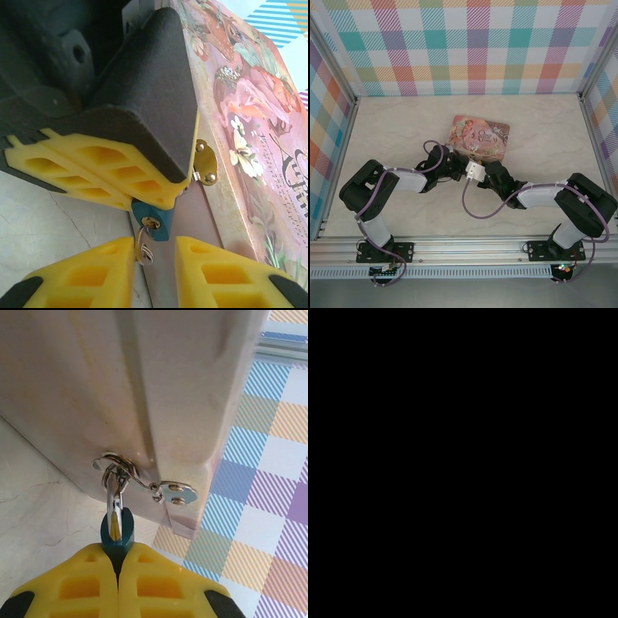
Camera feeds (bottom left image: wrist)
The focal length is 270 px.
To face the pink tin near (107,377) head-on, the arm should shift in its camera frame up.
